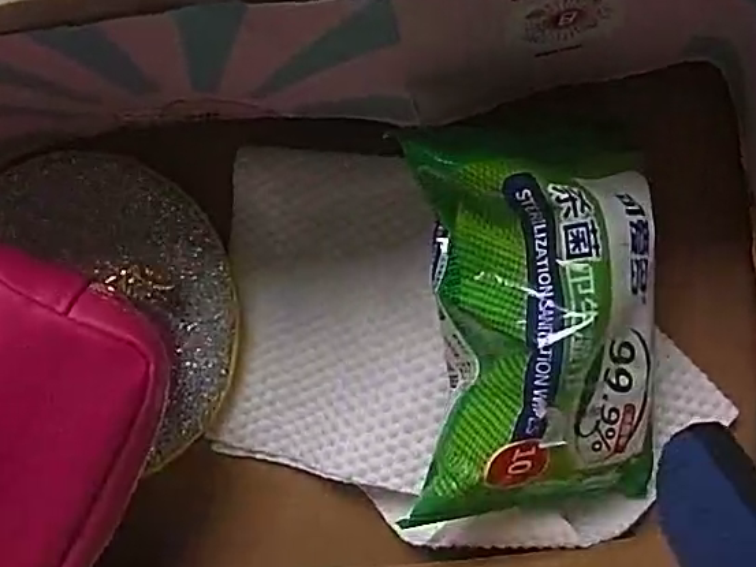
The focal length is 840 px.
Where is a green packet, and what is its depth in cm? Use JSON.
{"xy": [542, 224], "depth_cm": 19.2}
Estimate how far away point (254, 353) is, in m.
0.253
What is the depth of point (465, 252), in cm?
20.4
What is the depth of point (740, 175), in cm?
22.1
